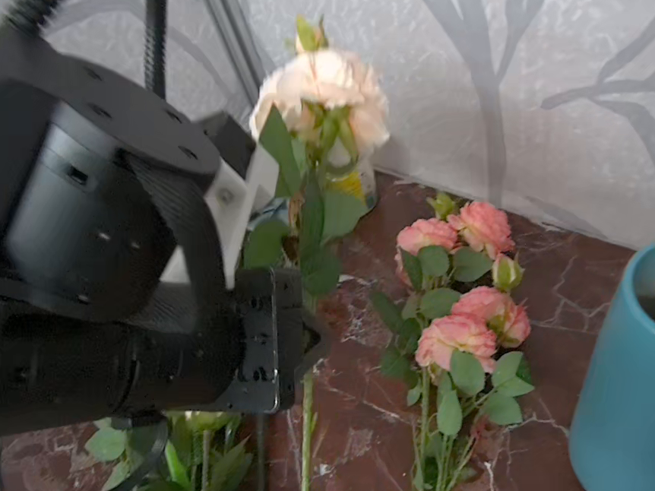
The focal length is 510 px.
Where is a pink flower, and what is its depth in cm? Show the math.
Pixel: (460, 332)
Edge pixels: (419, 339), (496, 346)
Apparent span = √((496 − 419)² + (346 − 339)²) = 77 px
Actual span ≈ 7.0 cm
Distance = focal length × actual span / apparent span = 510 × 7.0 / 77 = 46.4 cm
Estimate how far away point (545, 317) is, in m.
0.534
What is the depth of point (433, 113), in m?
0.635
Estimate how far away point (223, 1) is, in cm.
69.3
